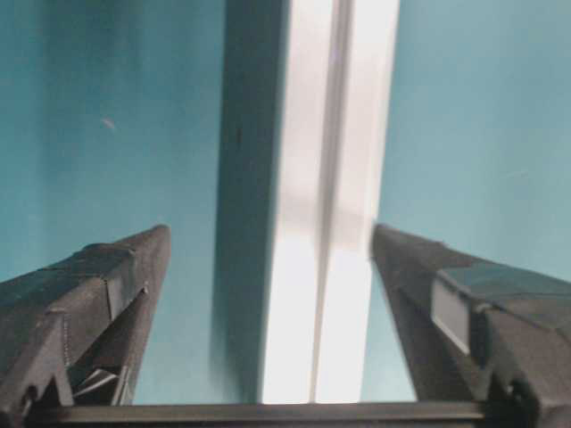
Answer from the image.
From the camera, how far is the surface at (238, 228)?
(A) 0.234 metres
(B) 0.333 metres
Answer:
(A)
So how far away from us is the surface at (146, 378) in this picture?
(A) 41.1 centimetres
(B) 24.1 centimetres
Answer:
(B)
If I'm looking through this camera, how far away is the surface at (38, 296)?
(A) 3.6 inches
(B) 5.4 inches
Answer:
(A)
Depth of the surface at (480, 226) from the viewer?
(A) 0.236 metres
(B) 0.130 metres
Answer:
(A)
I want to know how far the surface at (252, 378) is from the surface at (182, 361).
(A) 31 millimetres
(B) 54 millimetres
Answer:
(A)
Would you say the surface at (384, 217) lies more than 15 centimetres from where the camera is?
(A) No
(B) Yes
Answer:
(B)
